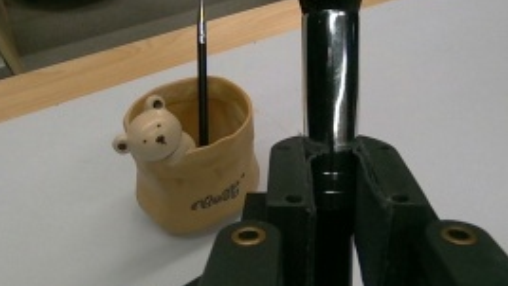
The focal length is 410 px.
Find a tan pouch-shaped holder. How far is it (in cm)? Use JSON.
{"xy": [194, 184], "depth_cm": 24.3}
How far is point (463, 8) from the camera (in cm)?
49.5
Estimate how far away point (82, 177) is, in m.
0.311
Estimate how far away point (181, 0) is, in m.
1.713
